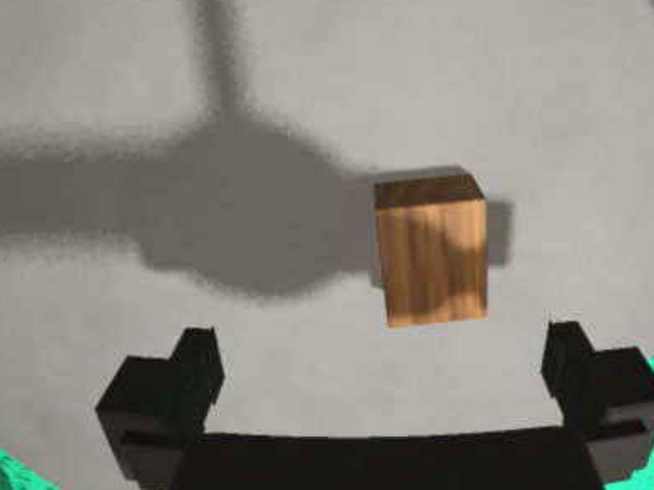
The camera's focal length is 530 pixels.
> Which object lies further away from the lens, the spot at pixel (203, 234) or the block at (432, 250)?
the spot at pixel (203, 234)
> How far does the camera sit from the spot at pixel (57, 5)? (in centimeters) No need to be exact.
19 cm
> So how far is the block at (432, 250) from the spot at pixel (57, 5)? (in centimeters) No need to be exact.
19 cm
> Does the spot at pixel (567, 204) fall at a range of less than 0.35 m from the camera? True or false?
true
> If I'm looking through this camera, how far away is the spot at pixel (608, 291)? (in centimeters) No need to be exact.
23 cm
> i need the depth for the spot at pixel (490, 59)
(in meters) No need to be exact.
0.19 m
